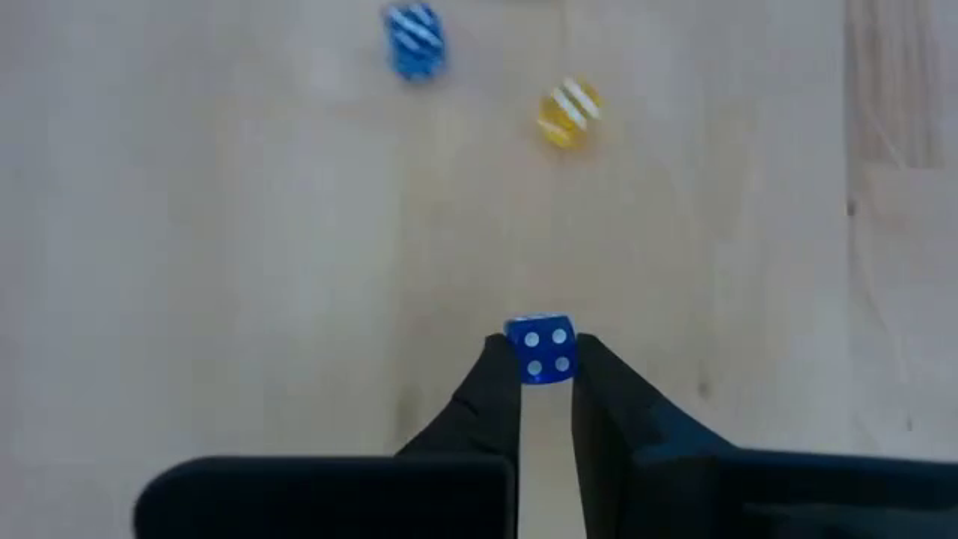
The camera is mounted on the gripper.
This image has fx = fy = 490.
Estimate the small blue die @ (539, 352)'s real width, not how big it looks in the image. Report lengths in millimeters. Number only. 12
